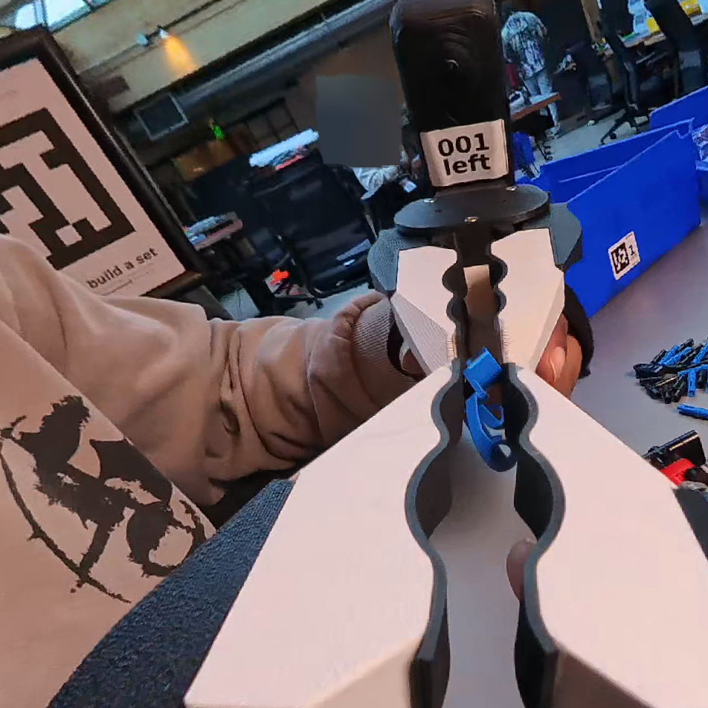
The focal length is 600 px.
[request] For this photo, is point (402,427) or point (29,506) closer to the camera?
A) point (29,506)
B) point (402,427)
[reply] B
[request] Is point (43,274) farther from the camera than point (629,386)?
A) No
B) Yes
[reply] B
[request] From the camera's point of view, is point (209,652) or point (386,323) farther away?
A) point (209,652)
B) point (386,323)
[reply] B
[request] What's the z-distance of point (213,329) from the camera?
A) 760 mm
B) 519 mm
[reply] B
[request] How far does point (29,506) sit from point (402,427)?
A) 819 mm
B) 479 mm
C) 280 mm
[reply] C
